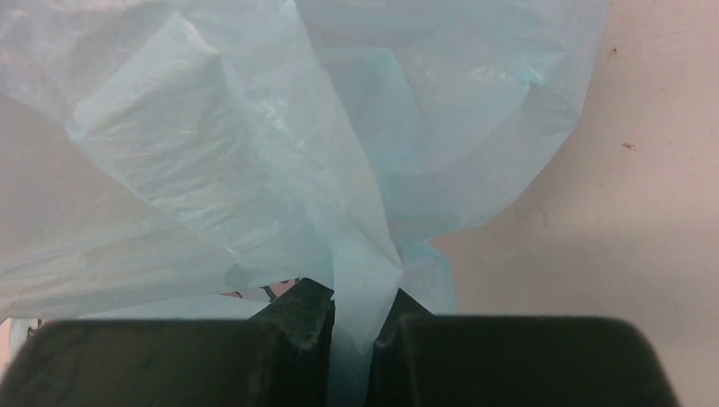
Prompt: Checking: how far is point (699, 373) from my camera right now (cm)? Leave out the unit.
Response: 21.2

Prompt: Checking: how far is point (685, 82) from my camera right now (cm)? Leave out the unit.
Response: 21.7

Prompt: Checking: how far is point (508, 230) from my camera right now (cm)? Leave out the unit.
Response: 23.9

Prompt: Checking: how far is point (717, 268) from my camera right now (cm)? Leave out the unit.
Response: 21.2

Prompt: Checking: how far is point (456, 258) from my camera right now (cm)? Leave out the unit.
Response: 24.6

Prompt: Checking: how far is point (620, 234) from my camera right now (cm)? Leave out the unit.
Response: 22.3

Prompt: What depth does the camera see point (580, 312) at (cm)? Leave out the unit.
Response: 22.8

